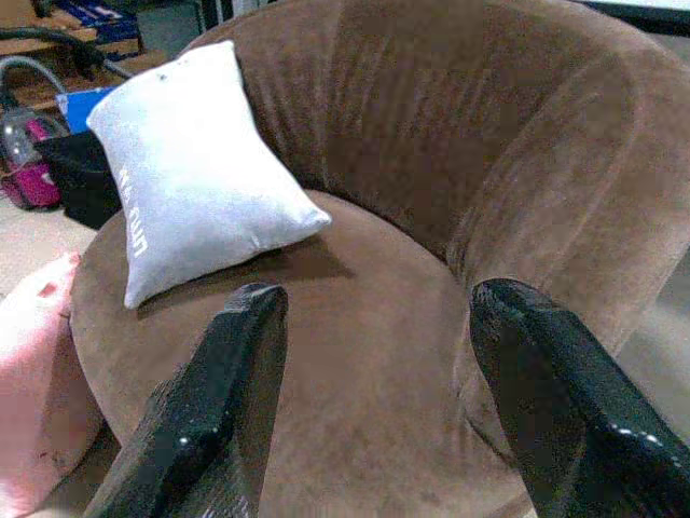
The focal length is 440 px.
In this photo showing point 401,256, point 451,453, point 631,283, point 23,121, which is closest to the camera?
point 631,283

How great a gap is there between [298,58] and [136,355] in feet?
1.828

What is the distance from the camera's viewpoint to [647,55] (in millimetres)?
479

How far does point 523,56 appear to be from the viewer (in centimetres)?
57.1

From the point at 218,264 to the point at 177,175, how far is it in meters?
0.122

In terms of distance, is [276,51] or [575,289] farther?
[276,51]

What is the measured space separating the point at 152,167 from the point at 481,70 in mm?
463

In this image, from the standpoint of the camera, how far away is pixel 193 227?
0.527 metres

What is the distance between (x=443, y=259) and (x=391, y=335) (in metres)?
0.187

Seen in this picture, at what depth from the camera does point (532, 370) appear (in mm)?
74

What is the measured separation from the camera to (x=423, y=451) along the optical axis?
44.7cm

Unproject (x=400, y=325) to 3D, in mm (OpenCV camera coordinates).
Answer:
(72, 90, 563)

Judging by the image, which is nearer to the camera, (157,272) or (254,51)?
(157,272)

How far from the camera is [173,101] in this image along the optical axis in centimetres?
61.4

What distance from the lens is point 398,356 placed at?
0.525 meters

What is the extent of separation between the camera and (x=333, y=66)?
77.2 centimetres

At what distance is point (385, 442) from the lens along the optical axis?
0.447 meters

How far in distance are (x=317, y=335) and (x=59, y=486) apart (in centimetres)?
58.0

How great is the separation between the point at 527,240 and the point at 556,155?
11.1 centimetres

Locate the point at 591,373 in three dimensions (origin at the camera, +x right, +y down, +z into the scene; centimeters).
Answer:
(3.6, 1.7, 6.4)

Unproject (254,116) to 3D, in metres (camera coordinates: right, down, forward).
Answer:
(-0.160, -0.249, 0.786)

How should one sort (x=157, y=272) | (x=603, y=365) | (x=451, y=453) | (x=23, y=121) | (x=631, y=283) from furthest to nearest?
(x=23, y=121) > (x=157, y=272) > (x=451, y=453) > (x=631, y=283) > (x=603, y=365)

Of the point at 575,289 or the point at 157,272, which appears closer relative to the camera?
the point at 575,289
